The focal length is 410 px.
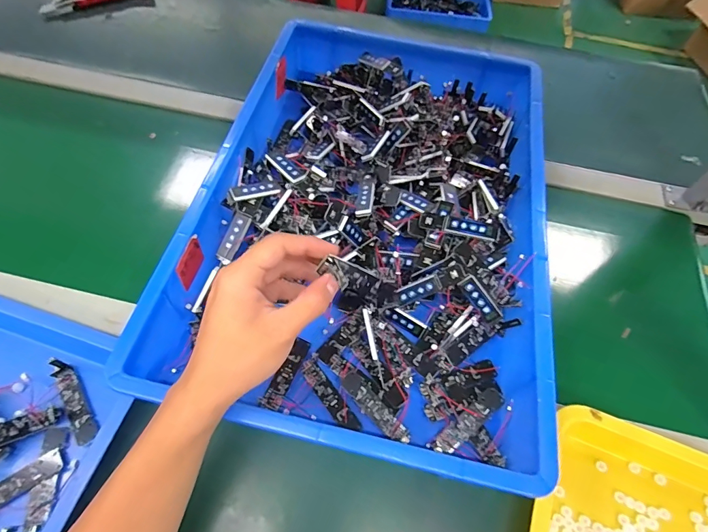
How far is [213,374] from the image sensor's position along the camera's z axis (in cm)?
25.7

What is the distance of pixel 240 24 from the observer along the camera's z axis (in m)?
0.73

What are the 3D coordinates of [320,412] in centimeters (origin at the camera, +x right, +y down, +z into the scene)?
(-3.2, 13.8, 37.7)

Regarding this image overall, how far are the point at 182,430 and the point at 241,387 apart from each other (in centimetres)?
4.4

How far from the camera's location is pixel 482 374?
40.6 cm

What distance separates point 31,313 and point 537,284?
1.870 ft

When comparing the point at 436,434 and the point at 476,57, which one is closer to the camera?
the point at 436,434

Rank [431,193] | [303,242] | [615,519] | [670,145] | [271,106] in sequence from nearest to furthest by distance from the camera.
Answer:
[303,242] → [615,519] → [431,193] → [271,106] → [670,145]

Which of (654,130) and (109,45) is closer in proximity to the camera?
(654,130)

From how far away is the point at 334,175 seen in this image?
51.4cm

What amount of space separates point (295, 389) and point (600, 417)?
0.916 ft

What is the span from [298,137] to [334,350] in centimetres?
31.1

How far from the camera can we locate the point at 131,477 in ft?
0.82

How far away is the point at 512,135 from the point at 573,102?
0.966 ft

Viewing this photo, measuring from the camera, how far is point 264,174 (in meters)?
0.46

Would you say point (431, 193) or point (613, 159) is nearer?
point (431, 193)

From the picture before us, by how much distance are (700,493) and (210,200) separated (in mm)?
539

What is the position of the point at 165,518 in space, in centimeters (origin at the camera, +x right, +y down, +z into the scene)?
(-12.5, 16.7, 26.0)

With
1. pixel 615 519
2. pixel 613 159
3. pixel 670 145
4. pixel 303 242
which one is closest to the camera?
pixel 303 242

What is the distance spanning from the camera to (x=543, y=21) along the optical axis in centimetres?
235.9

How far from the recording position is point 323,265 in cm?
29.1

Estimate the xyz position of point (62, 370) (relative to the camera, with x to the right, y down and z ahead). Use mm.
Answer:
(-278, 100, 375)

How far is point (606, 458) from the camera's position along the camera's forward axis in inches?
15.06
